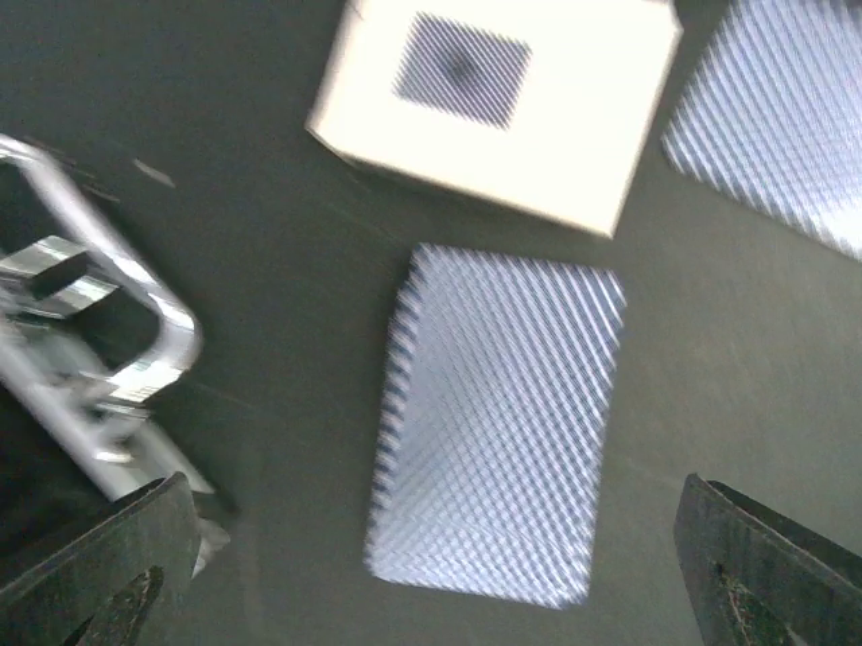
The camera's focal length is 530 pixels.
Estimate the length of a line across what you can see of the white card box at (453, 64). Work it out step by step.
Physical size ≈ 10.5 cm
Edges: (339, 30), (650, 123)
Size in the image = √((650 - 339)² + (123 - 30)²) = 325 px
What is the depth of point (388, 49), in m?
0.157
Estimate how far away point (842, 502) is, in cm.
17.5
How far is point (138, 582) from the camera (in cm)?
8.0
